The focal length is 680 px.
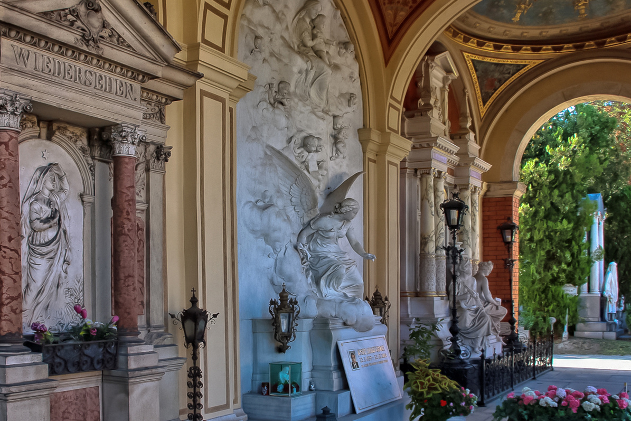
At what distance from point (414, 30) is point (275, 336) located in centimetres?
578

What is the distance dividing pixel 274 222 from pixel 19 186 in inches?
154

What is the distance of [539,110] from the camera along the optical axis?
16064 millimetres

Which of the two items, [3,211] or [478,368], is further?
[478,368]

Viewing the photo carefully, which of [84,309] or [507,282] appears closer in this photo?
[84,309]

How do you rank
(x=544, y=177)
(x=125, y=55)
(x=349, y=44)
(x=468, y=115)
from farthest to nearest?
(x=544, y=177) → (x=468, y=115) → (x=349, y=44) → (x=125, y=55)

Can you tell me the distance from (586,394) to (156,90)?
521 cm

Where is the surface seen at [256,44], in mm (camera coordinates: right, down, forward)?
(-720, -2032, 8351)

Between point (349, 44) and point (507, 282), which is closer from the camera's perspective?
point (349, 44)

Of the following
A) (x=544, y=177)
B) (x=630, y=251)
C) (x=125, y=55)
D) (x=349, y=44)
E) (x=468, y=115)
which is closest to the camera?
(x=125, y=55)

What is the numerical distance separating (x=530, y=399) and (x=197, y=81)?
472 centimetres

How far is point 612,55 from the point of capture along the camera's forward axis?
15175 millimetres

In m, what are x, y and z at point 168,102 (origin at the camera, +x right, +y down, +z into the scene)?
(-1.35, -0.99, 6.24)

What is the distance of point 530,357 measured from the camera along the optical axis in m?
13.6

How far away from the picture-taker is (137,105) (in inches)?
218

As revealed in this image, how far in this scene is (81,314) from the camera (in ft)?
17.1

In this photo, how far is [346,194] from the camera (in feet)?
29.4

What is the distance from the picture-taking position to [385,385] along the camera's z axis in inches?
337

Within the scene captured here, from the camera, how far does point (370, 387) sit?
818cm

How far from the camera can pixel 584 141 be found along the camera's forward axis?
26.3 meters

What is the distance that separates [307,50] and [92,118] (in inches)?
179

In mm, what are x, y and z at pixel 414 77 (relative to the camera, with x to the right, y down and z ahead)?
(1918, -2581, 13433)

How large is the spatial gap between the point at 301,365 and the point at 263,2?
439 cm
